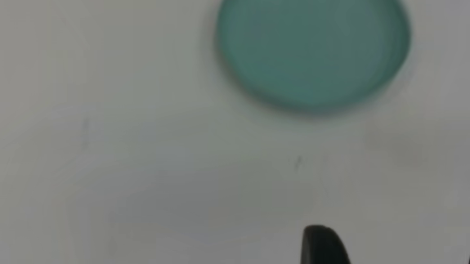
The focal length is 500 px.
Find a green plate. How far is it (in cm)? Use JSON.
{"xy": [315, 33], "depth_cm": 54.1}
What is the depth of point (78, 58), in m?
0.536
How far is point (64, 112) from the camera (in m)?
0.506
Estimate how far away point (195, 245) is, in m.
0.441
